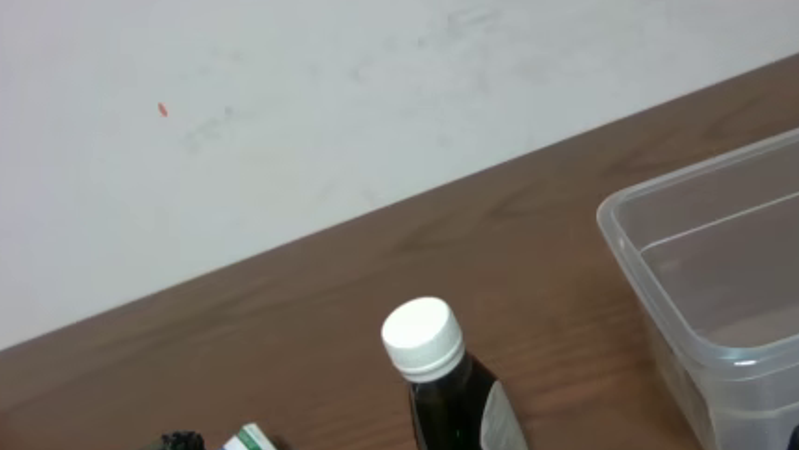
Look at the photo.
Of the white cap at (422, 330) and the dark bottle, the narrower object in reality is the white cap.
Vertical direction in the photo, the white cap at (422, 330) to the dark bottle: down.
